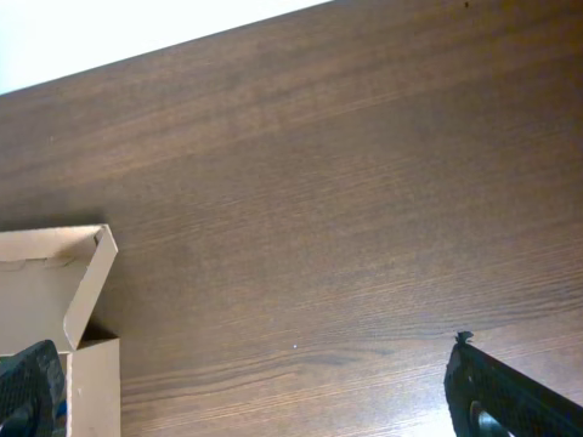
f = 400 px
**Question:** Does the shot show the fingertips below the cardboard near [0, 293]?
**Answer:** Yes.

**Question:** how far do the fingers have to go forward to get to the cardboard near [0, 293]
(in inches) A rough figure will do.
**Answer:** 11in.

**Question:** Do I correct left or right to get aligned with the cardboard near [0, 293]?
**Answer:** Left.

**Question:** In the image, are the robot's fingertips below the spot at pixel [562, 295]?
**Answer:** Yes.

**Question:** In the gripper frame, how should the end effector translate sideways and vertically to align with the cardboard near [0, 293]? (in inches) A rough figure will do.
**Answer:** 11in left and 7in down.

